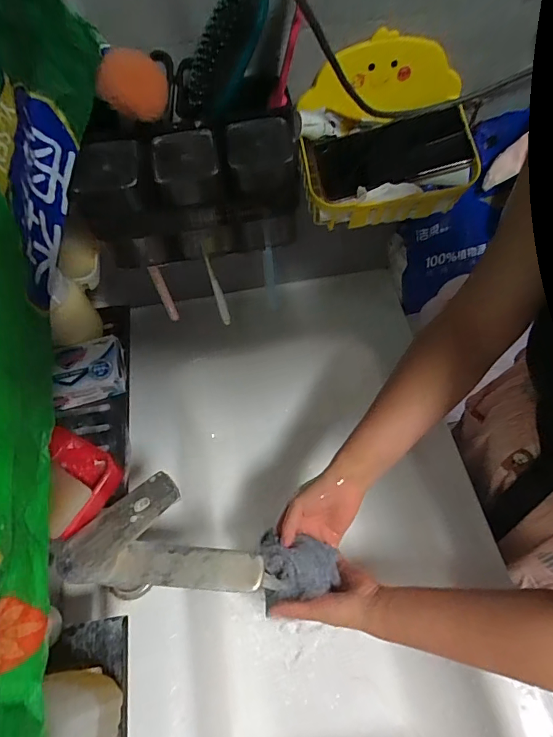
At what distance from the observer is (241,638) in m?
0.599

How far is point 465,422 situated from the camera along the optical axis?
0.607 meters

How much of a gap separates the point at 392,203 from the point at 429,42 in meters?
0.167

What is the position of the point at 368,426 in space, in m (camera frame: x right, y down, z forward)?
(0.103, 0.065, 0.488)

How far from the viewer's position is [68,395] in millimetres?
451

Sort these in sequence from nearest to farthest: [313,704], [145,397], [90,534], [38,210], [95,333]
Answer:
1. [38,210]
2. [90,534]
3. [95,333]
4. [313,704]
5. [145,397]

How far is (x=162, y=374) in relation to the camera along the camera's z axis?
26.57 inches

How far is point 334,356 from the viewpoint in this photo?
2.321ft

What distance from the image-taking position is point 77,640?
364mm

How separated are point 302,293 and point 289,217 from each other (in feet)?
0.883

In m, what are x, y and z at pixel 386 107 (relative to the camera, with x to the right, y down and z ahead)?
(0.128, -0.304, 0.507)

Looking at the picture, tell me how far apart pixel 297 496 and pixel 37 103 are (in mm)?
426

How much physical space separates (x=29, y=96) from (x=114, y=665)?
0.429 meters

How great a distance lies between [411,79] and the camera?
485mm

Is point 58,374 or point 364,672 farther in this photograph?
point 364,672

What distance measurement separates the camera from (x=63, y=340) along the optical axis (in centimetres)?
46.8

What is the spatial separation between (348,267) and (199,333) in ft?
0.915

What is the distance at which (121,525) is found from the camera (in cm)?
37.9

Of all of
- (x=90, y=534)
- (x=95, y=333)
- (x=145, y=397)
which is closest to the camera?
(x=90, y=534)

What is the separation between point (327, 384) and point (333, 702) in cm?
42.9

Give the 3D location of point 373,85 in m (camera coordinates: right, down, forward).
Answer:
(0.108, -0.315, 0.484)

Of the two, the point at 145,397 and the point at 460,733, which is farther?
the point at 145,397
